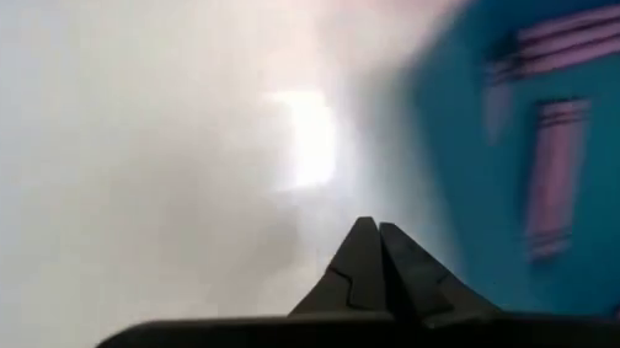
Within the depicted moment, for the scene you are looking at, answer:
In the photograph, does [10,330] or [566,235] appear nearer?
[10,330]

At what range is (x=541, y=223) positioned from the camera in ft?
0.745

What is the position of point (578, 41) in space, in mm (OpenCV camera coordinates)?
(156, -77, 221)

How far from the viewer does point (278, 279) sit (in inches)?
7.59

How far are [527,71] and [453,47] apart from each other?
0.270 ft

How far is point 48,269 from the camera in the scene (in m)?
0.174

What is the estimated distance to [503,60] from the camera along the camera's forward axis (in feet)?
0.718

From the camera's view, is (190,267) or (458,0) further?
(458,0)

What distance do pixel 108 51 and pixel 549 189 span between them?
24.7 centimetres

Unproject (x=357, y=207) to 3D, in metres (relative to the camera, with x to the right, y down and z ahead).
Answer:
(0.025, 0.017, 0.205)

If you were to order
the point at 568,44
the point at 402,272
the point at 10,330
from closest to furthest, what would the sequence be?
1. the point at 402,272
2. the point at 10,330
3. the point at 568,44

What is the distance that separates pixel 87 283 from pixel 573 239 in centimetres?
26.2

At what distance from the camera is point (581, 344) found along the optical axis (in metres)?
0.035

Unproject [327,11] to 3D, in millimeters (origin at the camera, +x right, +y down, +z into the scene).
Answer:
(10, -87, 214)

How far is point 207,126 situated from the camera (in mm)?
194

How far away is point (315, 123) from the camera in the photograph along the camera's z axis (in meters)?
0.205

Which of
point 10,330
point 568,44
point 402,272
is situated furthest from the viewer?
point 568,44

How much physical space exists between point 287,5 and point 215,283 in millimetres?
143

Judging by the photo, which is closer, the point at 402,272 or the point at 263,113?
the point at 402,272

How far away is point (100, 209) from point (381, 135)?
0.138 metres

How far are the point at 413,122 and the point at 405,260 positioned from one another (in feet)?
0.493

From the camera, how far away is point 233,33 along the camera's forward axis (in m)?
0.201

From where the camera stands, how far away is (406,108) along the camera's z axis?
217 millimetres
